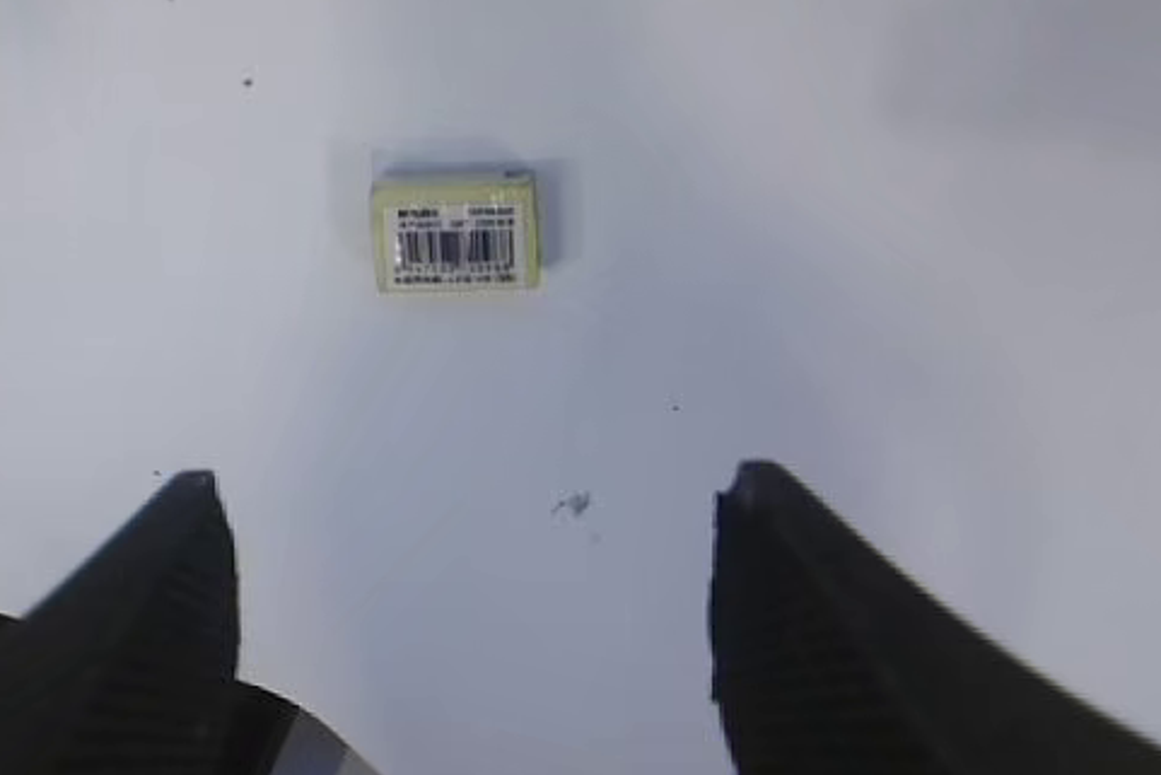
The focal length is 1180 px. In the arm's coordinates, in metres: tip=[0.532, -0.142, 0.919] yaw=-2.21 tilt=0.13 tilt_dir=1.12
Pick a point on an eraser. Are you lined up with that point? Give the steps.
Eraser: pixel (459, 235)
Spot straight below the gripper: (531, 109)
Offset right in the picture ≈ -0.012 m
Offset up in the picture ≈ -0.022 m
Picture right, in the arm's axes = (cos(yaw), sin(yaw)) = (cos(-2.21), sin(-2.21)) = (-0.597, -0.803)
Picture up, in the arm's axes = (-sin(yaw), cos(yaw)) = (0.803, -0.597)
Move = offset right * picture right + offset up * picture up = -0.012 * (-0.597, -0.803) + (-0.022) * (0.803, -0.597) = (-0.011, 0.023) m
New position = tip + move = (0.532, -0.142) + (-0.011, 0.023) = (0.521, -0.119) m
Distance to move = sqrt((-0.011)^2 + 0.023^2) = 0.025 m
Lined up (within 0.02 m)? 0.025 >= 0.02, so no
